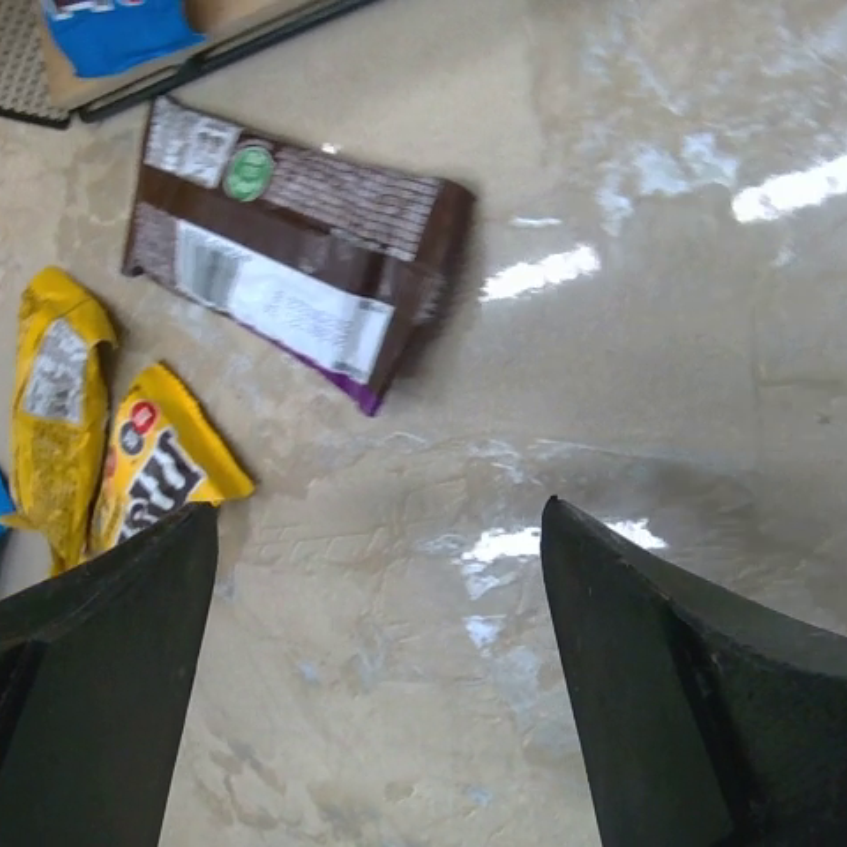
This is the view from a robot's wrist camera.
From the camera's view, does the blue packet at (108,36) add to the count of things on the gripper's right side?
A. yes
B. no
B. no
Trimming the image from the bottom edge upward, which of the yellow packet at (60,401) or the blue packet at (108,36) stays visible longer?
A. the blue packet
B. the yellow packet
A. the blue packet
